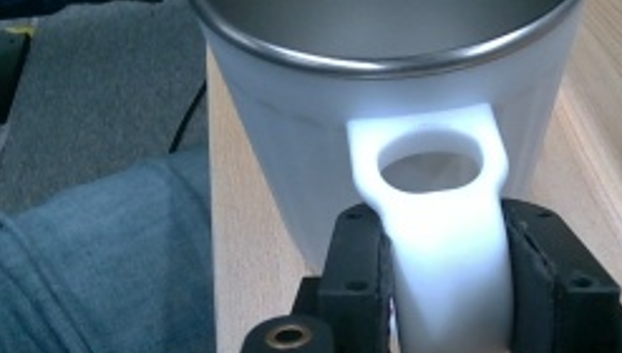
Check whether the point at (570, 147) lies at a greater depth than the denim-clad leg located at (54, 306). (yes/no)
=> no
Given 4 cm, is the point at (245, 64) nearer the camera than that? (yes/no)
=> no
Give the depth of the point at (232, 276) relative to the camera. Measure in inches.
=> It's 7.4 in away.
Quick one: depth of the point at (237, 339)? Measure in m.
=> 0.173 m from the camera.
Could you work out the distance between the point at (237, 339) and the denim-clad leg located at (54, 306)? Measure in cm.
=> Somewhere around 15.3 cm.
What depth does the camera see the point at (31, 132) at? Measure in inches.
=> The depth is 49.0 in.
